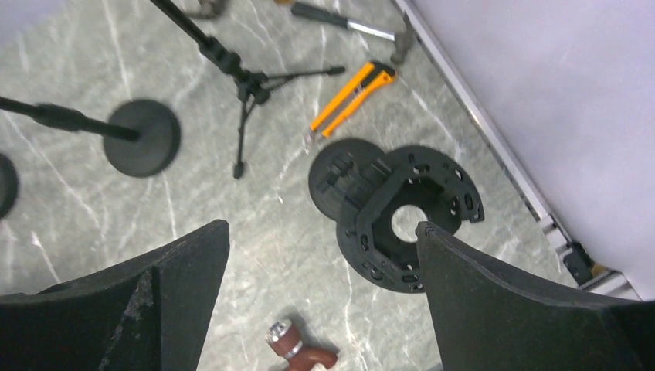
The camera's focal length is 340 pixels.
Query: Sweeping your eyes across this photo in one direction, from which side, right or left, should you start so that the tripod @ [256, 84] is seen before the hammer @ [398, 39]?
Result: left
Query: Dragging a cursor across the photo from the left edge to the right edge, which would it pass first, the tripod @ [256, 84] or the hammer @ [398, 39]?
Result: the tripod
